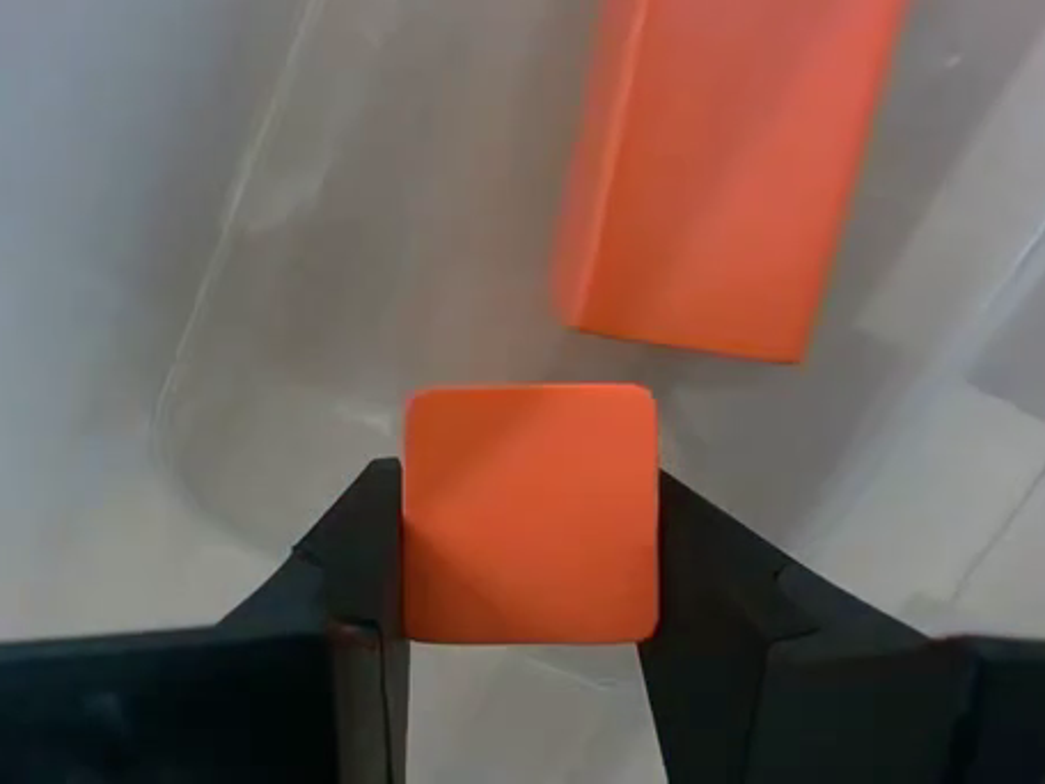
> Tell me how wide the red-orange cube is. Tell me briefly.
Roughly 0.030m.
